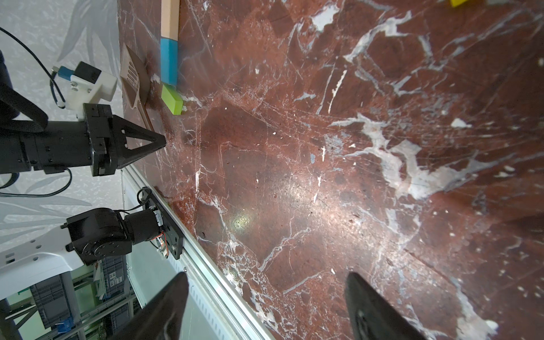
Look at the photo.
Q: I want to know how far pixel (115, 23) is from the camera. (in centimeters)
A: 49.0
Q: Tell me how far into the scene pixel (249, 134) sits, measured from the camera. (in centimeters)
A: 23.0
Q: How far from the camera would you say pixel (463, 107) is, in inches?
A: 4.4
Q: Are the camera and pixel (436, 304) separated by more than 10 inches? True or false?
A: False
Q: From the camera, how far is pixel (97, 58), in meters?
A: 0.496
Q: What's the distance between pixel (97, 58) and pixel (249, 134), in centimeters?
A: 54.6
